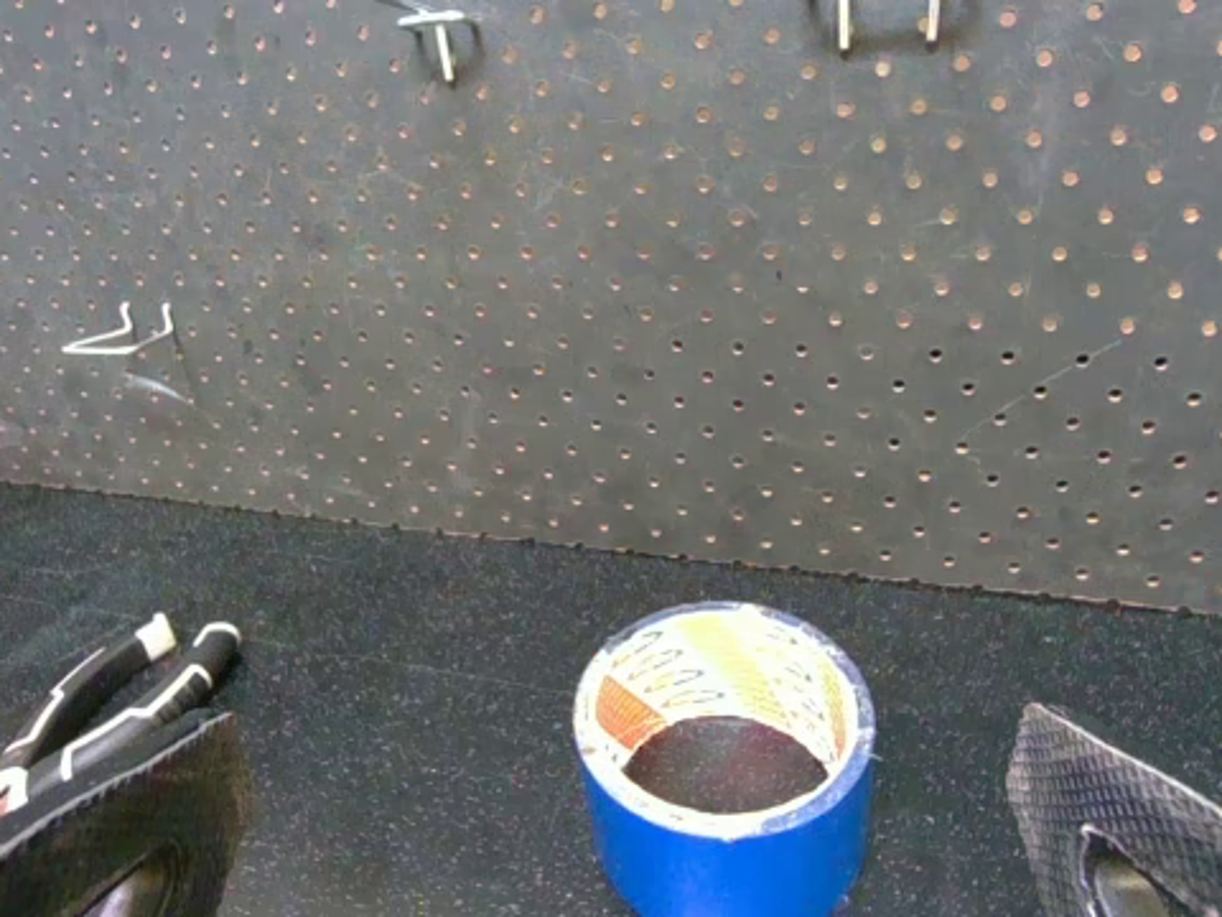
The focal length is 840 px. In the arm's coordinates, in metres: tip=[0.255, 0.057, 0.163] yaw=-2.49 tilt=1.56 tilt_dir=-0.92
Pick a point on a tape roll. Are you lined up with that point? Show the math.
Tape roll: at (716, 658)
Where the gripper would land if lowered straight down: below the picture
Offset right in the picture ≈ 0.017 m
Offset up in the picture ≈ 0.151 m
Picture right, in the arm's axes = (cos(yaw), sin(yaw)) = (cos(-2.49), sin(-2.49)) = (-0.795, -0.606)
Picture up, in the arm's axes = (-sin(yaw), cos(yaw)) = (0.606, -0.795)
Move = offset right · picture right + offset up · picture up = 0.017 · (-0.795, -0.606) + 0.151 · (0.606, -0.795) = (0.078, -0.130) m
Goal = tip + move = (0.255, 0.057) + (0.078, -0.130) = (0.333, -0.073) m
Length of the move = √(0.078² + (-0.130)²) = 0.152 m
Lined up (within 0.02 m)? 0.152 ≥ 0.02, so no
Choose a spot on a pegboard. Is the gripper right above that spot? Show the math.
Pegboard: at (966, 309)
Where the gripper would land if lowered straight down: below the picture
Offset right in the picture ≈ 0.120 m
Offset up in the picture ≈ 0.234 m
Picture right, in the arm's axes = (cos(yaw), sin(yaw)) = (cos(-2.49), sin(-2.49)) = (-0.795, -0.606)
Picture up, in the arm's axes = (-sin(yaw), cos(yaw)) = (0.606, -0.795)
Move = offset right · picture right + offset up · picture up = 0.120 · (-0.795, -0.606) + 0.234 · (0.606, -0.795) = (0.046, -0.259) m
Goal = tip + move = (0.255, 0.057) + (0.046, -0.259) = (0.301, -0.202) m
Length of the move = √(0.046² + (-0.259)²) = 0.263 m
Lined up (within 0.02 m)? 0.263 ≥ 0.02, so no
